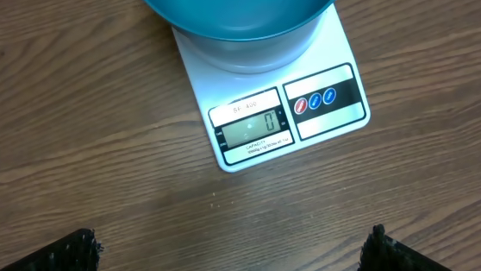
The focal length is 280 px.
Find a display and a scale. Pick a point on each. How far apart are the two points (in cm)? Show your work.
Display: at (259, 125), depth ≈ 26.0 cm
Scale: at (284, 108), depth ≈ 26.0 cm
Offset across the image ≈ 2.8 cm
Depth offset = 26.0 − 26.0 = 0.0 cm
Total distance = √(offset across the image² + depth offset²) = √(2.8² + 0.0²) = 2.8 cm
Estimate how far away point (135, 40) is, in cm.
28.2
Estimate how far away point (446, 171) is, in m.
0.277
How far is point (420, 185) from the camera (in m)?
0.276
